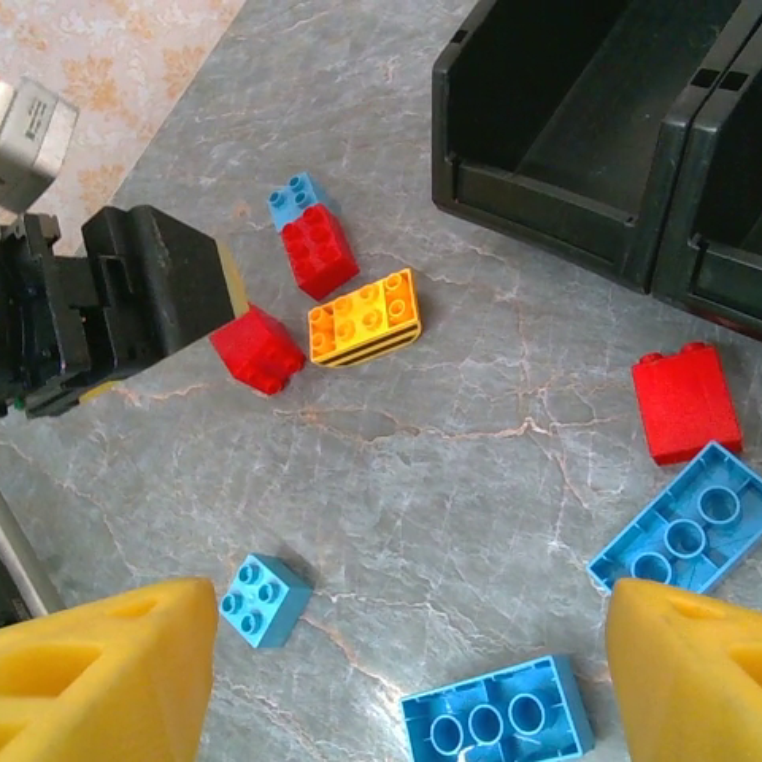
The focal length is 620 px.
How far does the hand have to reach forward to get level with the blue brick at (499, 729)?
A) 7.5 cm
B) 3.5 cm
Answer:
A
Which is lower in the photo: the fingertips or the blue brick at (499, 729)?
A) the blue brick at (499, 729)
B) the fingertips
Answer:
A
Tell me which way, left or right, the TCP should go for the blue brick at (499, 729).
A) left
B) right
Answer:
B
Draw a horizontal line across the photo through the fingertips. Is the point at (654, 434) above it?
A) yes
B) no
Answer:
A
